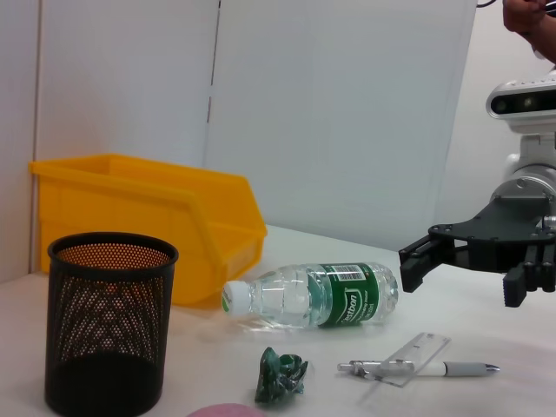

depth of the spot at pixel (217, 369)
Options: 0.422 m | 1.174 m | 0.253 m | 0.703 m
0.422 m

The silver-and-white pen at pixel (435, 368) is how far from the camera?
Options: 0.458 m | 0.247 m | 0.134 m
0.458 m

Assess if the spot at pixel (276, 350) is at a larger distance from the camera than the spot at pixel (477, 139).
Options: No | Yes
No

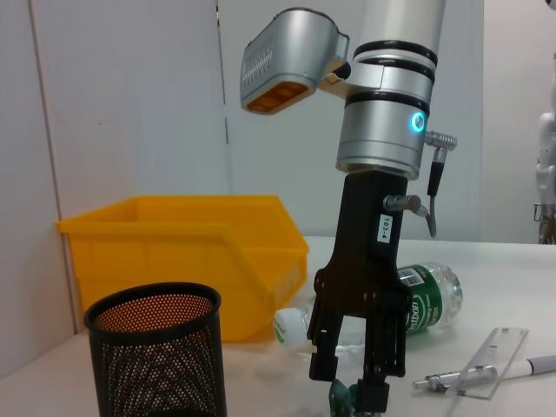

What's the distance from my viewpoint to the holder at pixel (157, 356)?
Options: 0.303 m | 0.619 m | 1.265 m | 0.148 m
0.303 m

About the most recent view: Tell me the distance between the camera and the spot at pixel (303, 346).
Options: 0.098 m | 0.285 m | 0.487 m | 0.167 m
0.487 m

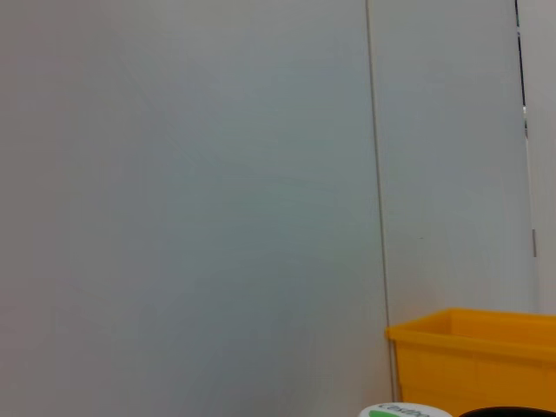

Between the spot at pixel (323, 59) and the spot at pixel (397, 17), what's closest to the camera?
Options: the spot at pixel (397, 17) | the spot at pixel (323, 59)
the spot at pixel (323, 59)

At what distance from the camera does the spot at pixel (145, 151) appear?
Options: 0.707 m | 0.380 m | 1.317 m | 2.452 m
0.380 m

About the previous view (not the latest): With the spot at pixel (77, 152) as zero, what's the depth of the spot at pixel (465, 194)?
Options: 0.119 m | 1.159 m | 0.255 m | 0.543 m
0.255 m

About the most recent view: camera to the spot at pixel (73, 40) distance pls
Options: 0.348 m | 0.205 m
0.348 m

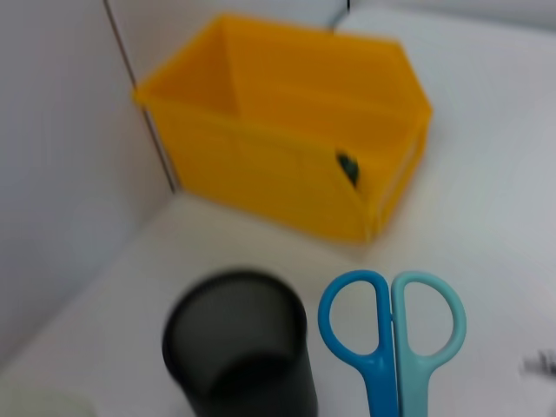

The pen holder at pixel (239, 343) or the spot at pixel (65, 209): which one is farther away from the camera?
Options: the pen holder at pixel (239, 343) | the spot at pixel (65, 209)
the spot at pixel (65, 209)

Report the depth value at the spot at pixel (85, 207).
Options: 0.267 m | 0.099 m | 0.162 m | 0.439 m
0.439 m

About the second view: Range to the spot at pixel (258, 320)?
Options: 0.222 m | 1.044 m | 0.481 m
0.481 m

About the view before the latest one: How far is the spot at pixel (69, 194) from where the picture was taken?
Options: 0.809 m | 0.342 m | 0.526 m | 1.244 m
0.342 m

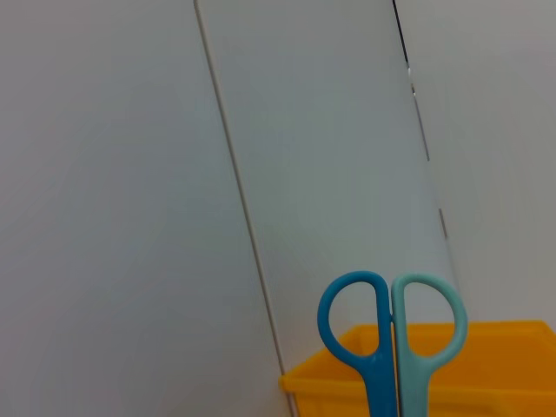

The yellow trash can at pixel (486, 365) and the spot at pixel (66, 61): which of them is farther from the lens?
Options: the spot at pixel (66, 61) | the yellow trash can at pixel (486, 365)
the yellow trash can at pixel (486, 365)

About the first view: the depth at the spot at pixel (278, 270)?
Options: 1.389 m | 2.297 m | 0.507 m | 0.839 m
0.507 m

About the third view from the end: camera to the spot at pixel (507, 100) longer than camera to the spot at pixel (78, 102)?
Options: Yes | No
Yes

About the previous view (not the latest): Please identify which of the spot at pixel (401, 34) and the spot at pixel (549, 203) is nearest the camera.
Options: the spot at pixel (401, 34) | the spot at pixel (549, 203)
the spot at pixel (549, 203)

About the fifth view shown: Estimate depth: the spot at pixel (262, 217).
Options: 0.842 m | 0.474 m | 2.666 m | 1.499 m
0.474 m

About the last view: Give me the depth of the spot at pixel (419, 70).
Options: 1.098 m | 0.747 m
0.747 m

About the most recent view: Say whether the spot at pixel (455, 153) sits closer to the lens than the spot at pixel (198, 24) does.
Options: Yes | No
No

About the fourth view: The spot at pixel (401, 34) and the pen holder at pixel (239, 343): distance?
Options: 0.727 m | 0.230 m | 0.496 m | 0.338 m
0.496 m

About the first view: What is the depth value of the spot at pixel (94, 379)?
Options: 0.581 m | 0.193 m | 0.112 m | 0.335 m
0.335 m

